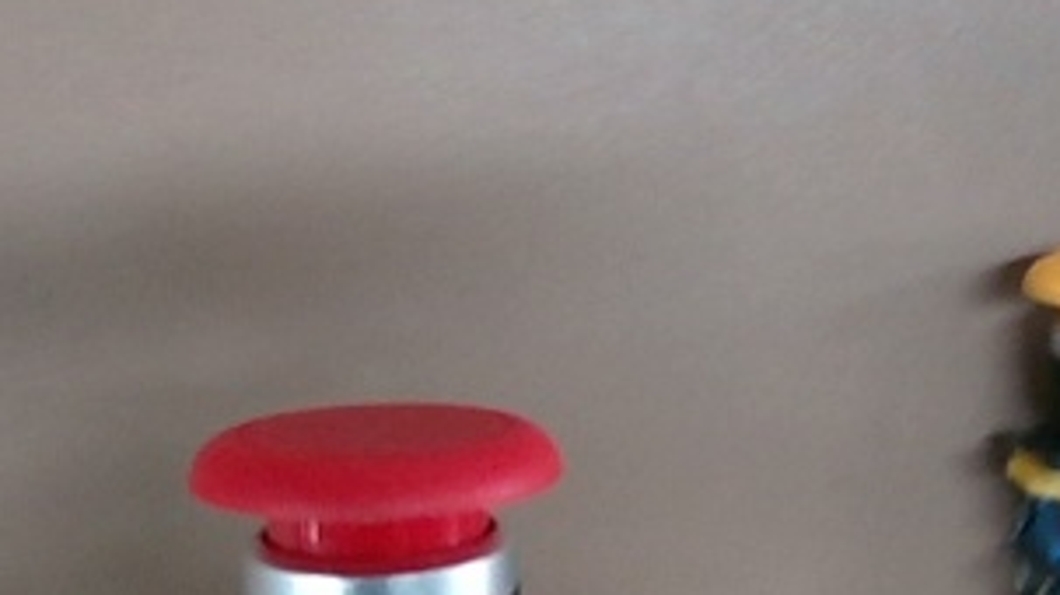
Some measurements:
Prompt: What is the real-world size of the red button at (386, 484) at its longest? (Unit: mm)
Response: 37 mm

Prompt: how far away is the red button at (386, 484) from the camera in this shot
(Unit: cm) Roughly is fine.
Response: 14 cm

